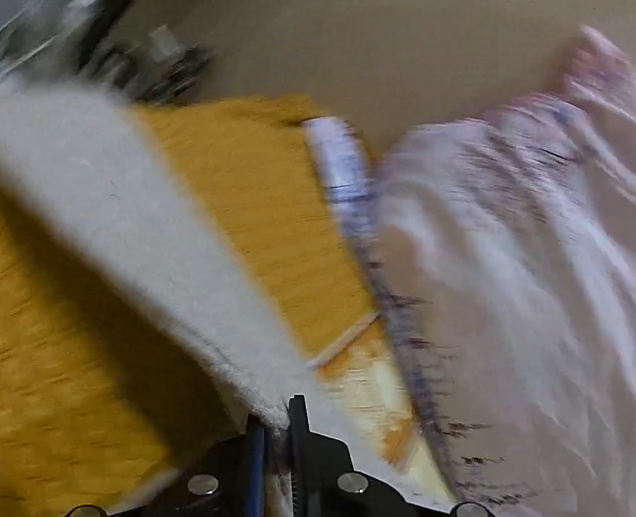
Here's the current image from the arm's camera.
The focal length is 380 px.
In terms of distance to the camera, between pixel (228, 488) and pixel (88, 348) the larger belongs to pixel (88, 348).
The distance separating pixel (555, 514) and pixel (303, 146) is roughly 41.4 cm.
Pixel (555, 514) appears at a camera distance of 26.0 cm.
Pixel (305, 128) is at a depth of 31.6 cm.
